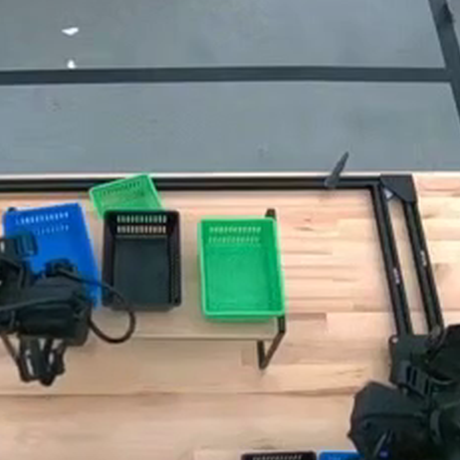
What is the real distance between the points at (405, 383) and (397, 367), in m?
0.023
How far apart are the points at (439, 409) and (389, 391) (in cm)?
5.0
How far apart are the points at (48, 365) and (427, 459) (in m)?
0.428
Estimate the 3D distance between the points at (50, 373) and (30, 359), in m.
0.030
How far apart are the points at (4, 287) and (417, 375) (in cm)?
47.3
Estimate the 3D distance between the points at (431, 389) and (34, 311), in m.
0.460
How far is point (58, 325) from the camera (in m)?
0.641
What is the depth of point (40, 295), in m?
0.640
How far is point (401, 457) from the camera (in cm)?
67.5
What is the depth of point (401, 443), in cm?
65.6
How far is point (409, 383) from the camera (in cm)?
71.6
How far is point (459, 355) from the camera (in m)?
0.880
